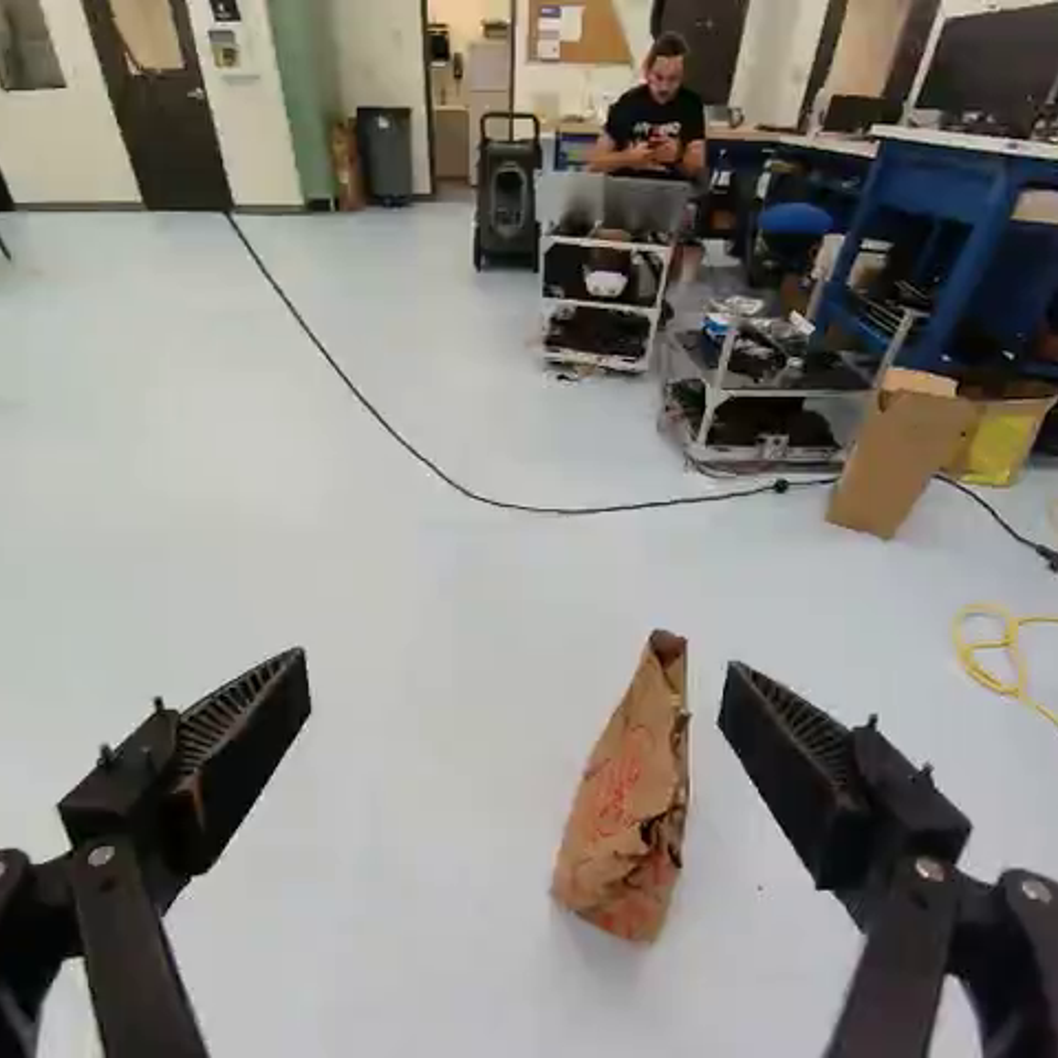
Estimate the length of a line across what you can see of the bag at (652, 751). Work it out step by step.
Physical size ≈ 46.0 cm
Edge pixels: (598, 926), (687, 642)
Apparent size = sqrt((687 - 598)^2 + (926 - 642)^2) = 298 px
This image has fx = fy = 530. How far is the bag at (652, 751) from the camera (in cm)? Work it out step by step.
Depth = focal length * physical size / apparent size = 530 * 46.0 / 298 = 81.8 cm
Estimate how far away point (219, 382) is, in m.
2.333
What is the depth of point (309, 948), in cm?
81.0
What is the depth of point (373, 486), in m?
1.759
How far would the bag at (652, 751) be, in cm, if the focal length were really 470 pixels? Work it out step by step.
Depth = focal length * physical size / apparent size = 470 * 46.0 / 298 = 72.6 cm
